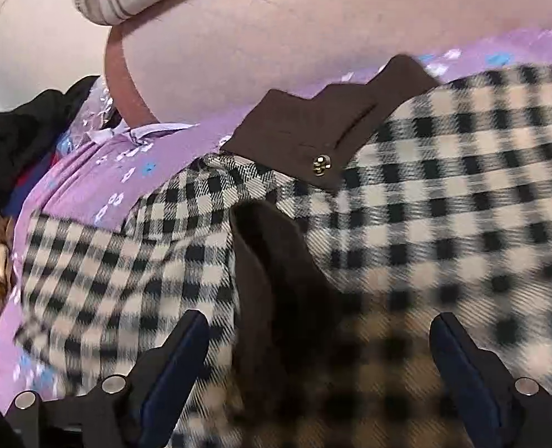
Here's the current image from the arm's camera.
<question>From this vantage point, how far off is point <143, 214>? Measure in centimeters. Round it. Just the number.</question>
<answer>32</answer>
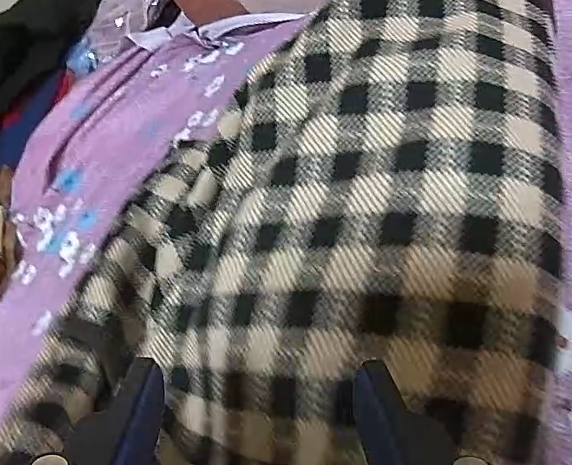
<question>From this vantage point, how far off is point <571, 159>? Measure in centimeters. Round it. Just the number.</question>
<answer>22</answer>
